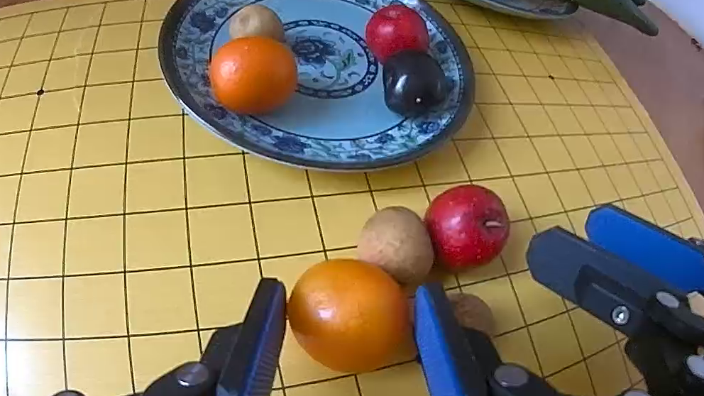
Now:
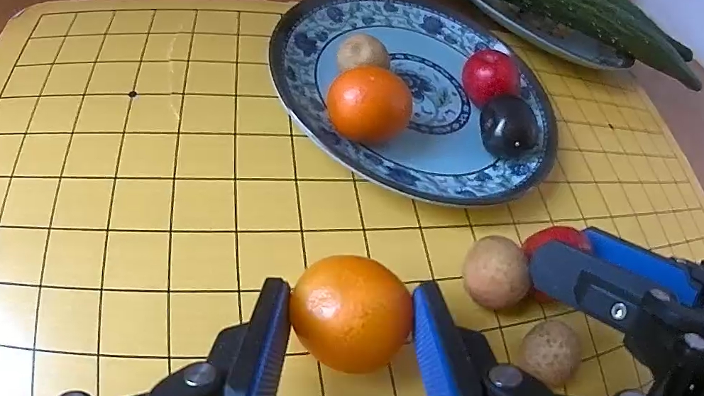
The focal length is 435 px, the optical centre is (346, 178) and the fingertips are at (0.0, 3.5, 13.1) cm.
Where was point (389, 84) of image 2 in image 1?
[268, 52]
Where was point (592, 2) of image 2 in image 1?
out of view
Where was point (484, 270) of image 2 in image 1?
[377, 240]
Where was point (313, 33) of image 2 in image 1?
[212, 10]
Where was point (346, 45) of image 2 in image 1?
[236, 18]
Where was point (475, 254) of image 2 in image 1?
[371, 223]
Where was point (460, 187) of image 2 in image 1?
[355, 150]
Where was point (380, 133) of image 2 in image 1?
[264, 102]
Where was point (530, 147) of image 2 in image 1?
[439, 103]
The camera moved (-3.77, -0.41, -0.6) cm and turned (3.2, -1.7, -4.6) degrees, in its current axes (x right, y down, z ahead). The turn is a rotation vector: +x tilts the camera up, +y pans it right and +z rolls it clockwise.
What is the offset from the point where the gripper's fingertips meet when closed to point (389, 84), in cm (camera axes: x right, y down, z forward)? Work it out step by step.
In image 1: (268, 52)
Lens distortion: small
Without the rotation = (268, 52) rotated by (-3.2, 1.7, 4.6) degrees = (291, 73)
Shift in x = 291 − 389 = -98 px
Pixels from centre = 291 − 346 = -55 px
Depth = (focal length × move right − pixels from centre × move ahead) / shift = (435 × (-3.77) − (-55) × (-0.6)) / (-98) = (-1639.95 − 33) / (-98) = -1672.95 / (-98) = 17.1 cm
Right of the camera = (x − centre x) × depth / focal length = (389 − 346) × 17.1 / 435 = 1.7 cm
Down from the camera = (y − centre y) × depth / focal length = (84 − 178) × 17.1 / 435 = -3.7 cm
From the fingertips = (right, down, depth) − fingertips = (1.7, -3.7, 17.1) − (0.0, 3.5, 13.1) = (1.7, -7.2, 4.0) cm
If I closed now, would that point be between the fingertips? no
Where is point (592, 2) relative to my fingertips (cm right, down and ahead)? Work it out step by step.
In image 1: out of view, so can't triangulate
Estimated depth ≈ 24.4 cm
Right of the camera ≈ 16.8 cm
Down from the camera ≈ -12.0 cm
From the fingertips = (right, down, depth) − fingertips = (16.8, -12.0, 24.4) − (0.0, 3.5, 13.1) = (16.8, -15.5, 11.3) cm
If I closed now, would that point be between the fingertips? no
